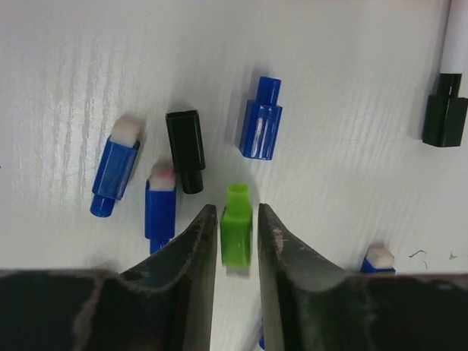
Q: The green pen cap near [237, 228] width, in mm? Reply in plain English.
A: Edge to edge, the green pen cap near [237, 228] spans 13 mm.
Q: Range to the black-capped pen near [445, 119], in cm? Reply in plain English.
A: Measured from the camera, the black-capped pen near [445, 119] is 14.8 cm away.
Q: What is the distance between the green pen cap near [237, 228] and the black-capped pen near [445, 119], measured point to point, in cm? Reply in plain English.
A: From the green pen cap near [237, 228] to the black-capped pen near [445, 119] it is 10.6 cm.
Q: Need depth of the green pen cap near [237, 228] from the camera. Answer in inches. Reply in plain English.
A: Along the camera's viewing axis, the green pen cap near [237, 228] is 5.3 in out.
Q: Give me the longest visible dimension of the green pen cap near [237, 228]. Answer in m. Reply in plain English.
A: The object referred to as the green pen cap near [237, 228] is roughly 0.037 m long.
